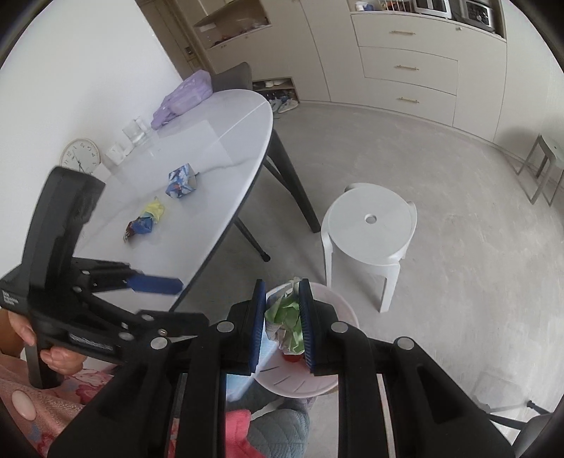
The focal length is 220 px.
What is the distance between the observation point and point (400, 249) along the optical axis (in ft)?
1.703

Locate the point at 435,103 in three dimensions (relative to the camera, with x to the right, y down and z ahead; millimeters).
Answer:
(1196, -1003, 1142)

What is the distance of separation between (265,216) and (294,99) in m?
1.595

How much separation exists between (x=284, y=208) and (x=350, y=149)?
0.654m

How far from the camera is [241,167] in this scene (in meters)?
0.380

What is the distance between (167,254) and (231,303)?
2.663 ft

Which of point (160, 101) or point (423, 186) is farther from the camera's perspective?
point (423, 186)

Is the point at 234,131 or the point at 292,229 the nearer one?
the point at 234,131

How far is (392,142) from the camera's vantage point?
1334mm

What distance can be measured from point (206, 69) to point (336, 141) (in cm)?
222.5

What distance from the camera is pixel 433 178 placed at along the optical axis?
3.514 feet

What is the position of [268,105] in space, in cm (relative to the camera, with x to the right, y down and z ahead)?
(-3.4, -34.6, 51.8)

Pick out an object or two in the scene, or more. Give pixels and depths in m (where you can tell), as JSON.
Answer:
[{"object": "blue wrapper", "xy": [140, 225], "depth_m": 0.354}, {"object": "clock", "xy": [80, 156]}, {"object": "purple bag", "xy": [183, 96], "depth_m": 0.737}, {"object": "blue printed carton", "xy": [181, 181], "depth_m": 0.360}, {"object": "white table", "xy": [211, 140], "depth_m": 0.500}, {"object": "yellow wrapper", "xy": [153, 209], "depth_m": 0.371}]

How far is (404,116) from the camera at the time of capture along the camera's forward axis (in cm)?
146.0

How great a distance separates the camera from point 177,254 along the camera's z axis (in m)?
0.314

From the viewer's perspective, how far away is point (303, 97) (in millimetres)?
1961

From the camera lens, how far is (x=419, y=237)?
926 millimetres
